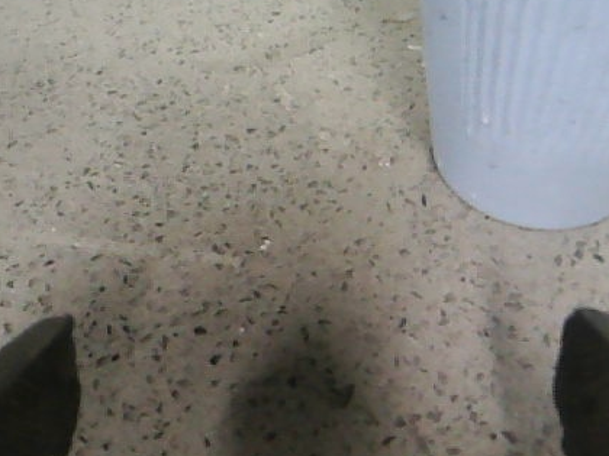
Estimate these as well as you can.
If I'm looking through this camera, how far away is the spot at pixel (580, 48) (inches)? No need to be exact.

About 5 in

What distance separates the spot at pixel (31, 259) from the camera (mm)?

About 190 mm

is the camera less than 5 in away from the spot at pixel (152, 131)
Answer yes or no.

No

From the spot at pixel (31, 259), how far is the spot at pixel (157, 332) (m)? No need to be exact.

About 0.04 m

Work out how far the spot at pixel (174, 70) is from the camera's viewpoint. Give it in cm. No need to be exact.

About 24 cm

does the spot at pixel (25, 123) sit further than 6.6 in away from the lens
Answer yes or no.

Yes

